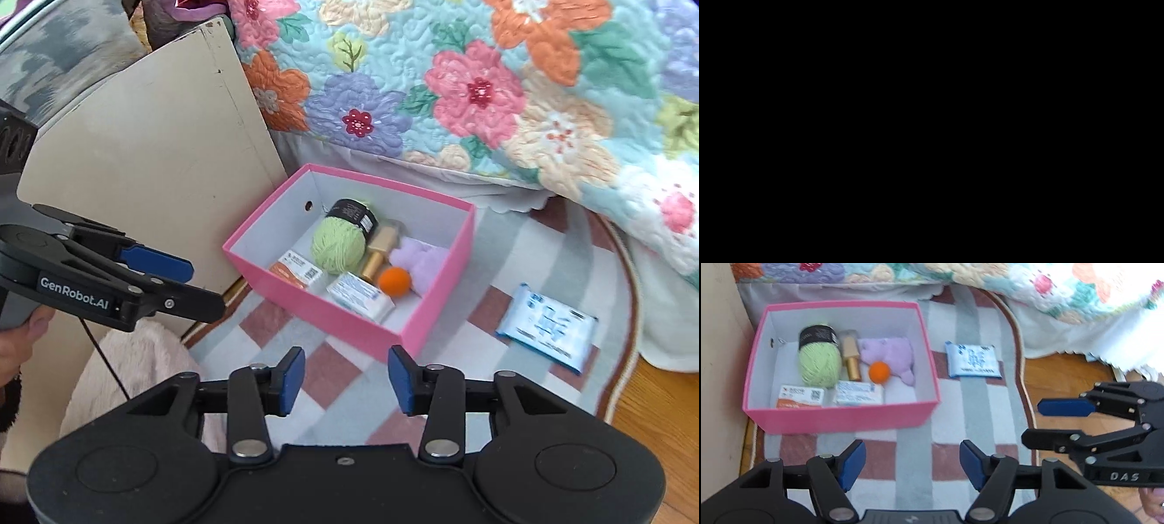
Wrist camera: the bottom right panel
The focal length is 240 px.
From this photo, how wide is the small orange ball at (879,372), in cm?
4.2 cm.
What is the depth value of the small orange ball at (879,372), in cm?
42.2 cm.
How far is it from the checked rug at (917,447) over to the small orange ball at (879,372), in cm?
14.9 cm.
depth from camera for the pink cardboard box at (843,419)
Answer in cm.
34.5 cm.
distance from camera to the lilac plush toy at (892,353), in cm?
44.8 cm.
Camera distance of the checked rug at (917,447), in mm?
413 mm.
